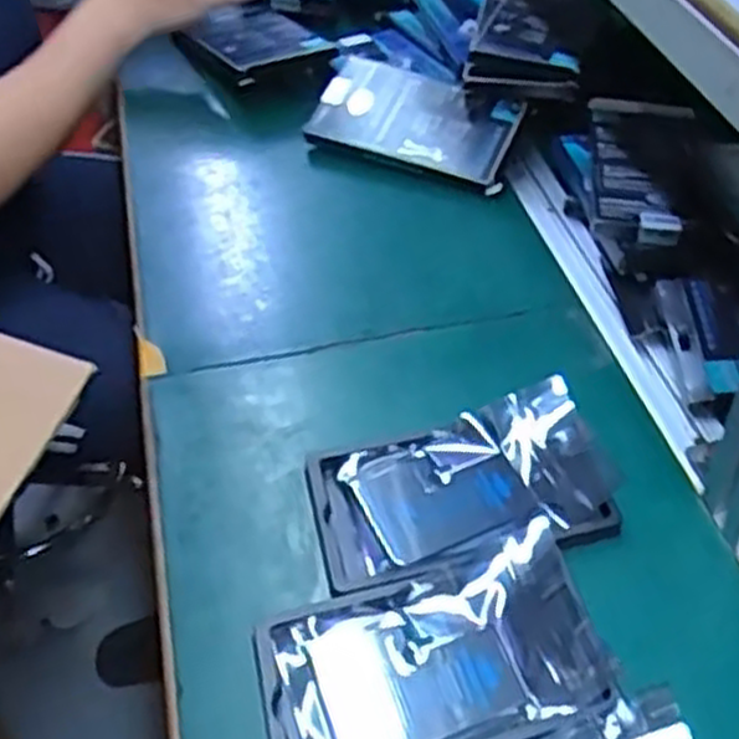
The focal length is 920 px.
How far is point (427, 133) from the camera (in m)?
0.769
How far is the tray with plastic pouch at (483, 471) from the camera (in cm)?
51.6
